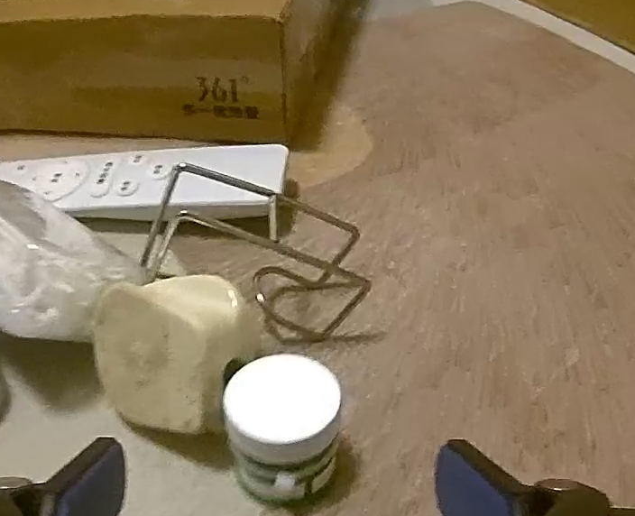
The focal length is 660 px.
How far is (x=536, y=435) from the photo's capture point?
0.656ft

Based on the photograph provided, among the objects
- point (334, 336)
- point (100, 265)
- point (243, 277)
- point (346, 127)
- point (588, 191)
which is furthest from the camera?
point (346, 127)

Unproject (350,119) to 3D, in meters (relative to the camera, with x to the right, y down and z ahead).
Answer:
(0.017, -0.070, 0.340)

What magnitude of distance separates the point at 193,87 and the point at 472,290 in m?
0.16

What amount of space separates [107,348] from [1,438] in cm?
5.0

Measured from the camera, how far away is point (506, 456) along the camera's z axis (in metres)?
0.20

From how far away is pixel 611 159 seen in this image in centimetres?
31.4

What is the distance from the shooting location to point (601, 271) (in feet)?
0.83

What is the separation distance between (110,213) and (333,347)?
112mm

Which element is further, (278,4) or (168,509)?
(278,4)

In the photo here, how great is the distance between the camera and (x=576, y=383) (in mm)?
214

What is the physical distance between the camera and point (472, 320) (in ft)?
0.78

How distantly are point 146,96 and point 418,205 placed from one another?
0.451 feet

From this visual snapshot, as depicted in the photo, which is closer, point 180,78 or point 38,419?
point 38,419

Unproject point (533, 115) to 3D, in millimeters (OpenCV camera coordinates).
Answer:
(116, -77, 345)

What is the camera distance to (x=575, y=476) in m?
0.19

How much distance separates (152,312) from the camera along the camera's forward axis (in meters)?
0.19

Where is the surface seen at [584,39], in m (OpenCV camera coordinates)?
(0.186, -0.153, 0.428)

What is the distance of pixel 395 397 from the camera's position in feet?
0.70

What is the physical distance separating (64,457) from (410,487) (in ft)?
0.35

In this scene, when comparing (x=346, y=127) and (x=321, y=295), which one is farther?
(x=346, y=127)

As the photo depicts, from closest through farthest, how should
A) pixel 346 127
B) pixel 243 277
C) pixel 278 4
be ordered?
1. pixel 243 277
2. pixel 346 127
3. pixel 278 4
